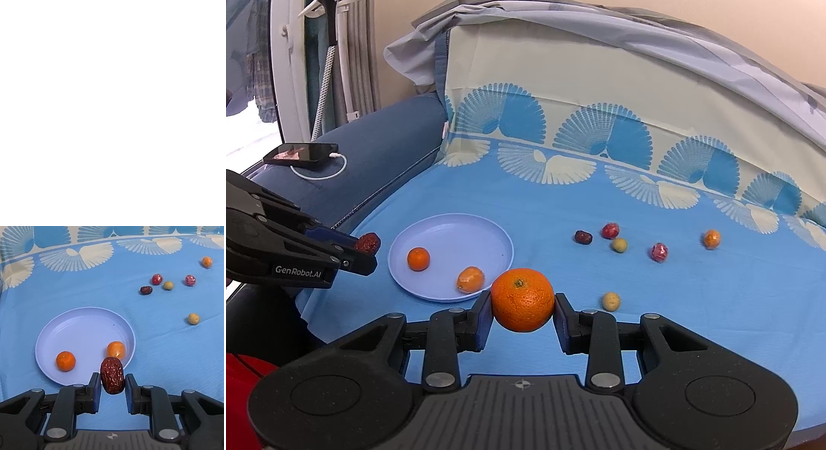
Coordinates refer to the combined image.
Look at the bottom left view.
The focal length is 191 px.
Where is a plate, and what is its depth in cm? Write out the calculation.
Position in the image: (78, 324)
Endpoints: (37, 364), (129, 324)
Apparent size = √((129 - 37)² + (364 - 324)²) = 100 px
Real size ≈ 20.1 cm
Depth = focal length × real size / apparent size = 191 × 20.1 / 100 = 38.4 cm
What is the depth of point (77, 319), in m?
0.427
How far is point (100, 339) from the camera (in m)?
0.394
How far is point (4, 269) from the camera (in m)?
0.579
